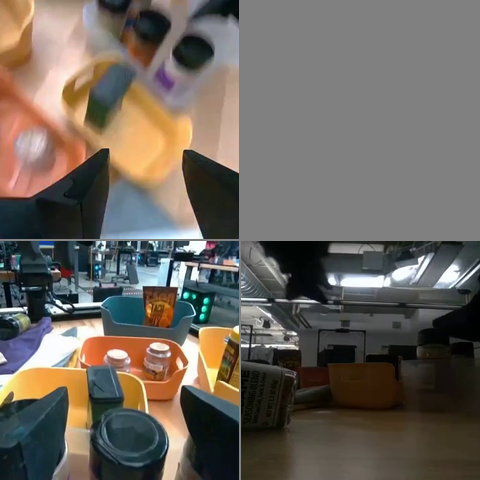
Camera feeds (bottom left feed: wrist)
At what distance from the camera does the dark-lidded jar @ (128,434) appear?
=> Depth: 9.9 centimeters.
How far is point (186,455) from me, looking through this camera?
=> Close to 13.4 centimeters.
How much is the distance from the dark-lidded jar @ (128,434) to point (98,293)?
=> 373.8 centimeters
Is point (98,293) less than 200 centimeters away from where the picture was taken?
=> no
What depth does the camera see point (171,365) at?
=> It's roughly 35.6 centimeters from the lens.
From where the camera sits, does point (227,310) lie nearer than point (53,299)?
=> no
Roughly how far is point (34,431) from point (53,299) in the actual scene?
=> Roughly 61.8 centimeters in a straight line.
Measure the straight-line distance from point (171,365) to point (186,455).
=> Close to 23.2 centimeters.
